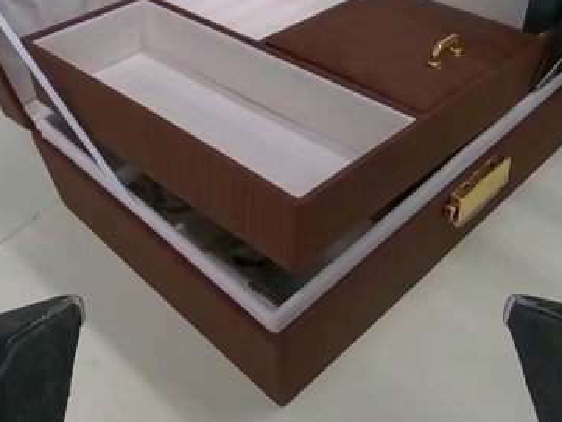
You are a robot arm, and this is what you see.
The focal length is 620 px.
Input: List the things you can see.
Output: An open brown case, a raised tray with a white lining, a brown lid with a small gold handle, a gold latch, some dark items inside the case, and two dark gripper fingers.
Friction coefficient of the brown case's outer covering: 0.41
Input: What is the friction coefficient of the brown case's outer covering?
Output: The friction coefficient of the brown case's outer covering is 0.41.
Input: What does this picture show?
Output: An open brown case with a white lining and gold-colored metal fittings sits on a pale surface, with a gripper finger visible on each side.
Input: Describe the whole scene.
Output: A brown box stands open on a pale surface, with a white-lined tray raised above its lower compartment. Beside the empty open section of the tray is a brown panel with a small gold handle, and a gold latch is on the front of the box. Some dark items can be partly seen in the compartment below, and dark gripper fingers show at the left and right edges.
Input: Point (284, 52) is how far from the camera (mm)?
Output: 258 mm.
